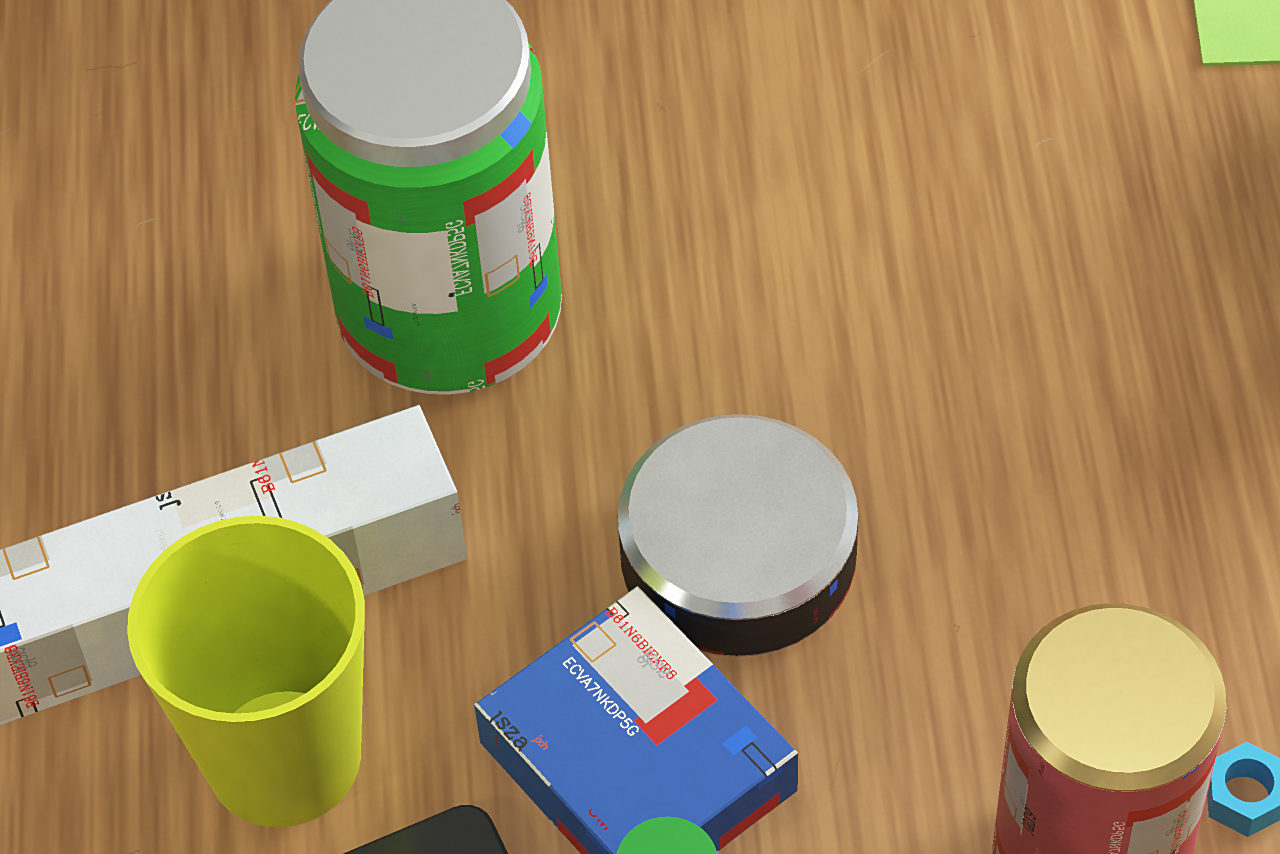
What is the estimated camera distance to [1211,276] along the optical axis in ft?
4.129

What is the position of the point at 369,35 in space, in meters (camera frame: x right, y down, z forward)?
(-0.093, -0.135, 1.140)

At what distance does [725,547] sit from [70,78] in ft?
1.183

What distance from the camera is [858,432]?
1225mm

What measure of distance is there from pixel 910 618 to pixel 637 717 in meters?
0.114

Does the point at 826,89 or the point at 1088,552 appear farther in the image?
the point at 826,89

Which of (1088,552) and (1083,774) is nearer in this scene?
(1083,774)

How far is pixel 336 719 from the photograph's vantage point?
1.089 meters

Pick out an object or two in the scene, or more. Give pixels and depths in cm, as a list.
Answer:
- nut (1238,809): 112.0 cm
- can (740,533): 116.2 cm

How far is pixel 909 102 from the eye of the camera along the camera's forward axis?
1.310m

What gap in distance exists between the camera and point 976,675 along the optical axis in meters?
1.168

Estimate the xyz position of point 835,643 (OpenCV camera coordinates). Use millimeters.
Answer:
(69, 77, 1177)

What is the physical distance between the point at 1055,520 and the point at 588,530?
170 millimetres

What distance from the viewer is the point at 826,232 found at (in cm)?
127.6

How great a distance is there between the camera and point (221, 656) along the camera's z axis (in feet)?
3.745

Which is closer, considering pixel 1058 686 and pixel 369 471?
pixel 1058 686

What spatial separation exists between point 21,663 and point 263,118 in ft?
0.904

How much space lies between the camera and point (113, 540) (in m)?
1.155
